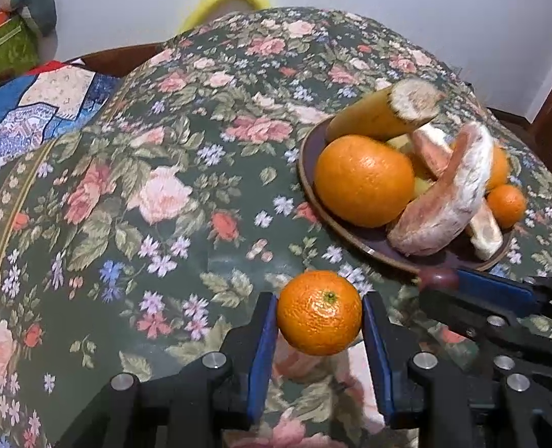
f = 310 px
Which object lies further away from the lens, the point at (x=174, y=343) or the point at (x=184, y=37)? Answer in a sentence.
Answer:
Of the pair the point at (x=174, y=343) and the point at (x=184, y=37), the one farther out is the point at (x=184, y=37).
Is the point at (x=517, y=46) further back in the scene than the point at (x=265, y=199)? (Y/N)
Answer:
Y.
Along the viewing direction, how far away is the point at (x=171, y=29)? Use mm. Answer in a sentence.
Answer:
Seen from the camera, the point at (x=171, y=29) lies at a depth of 1171 mm.
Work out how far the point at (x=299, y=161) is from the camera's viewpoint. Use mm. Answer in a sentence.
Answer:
The scene depth at the point at (x=299, y=161) is 237 mm.
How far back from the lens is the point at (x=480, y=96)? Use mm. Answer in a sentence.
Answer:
The point at (x=480, y=96) is at a depth of 1617 mm.
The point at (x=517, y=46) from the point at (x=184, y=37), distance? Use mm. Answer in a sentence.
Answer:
The actual distance between the point at (x=517, y=46) and the point at (x=184, y=37) is close to 1944 mm.
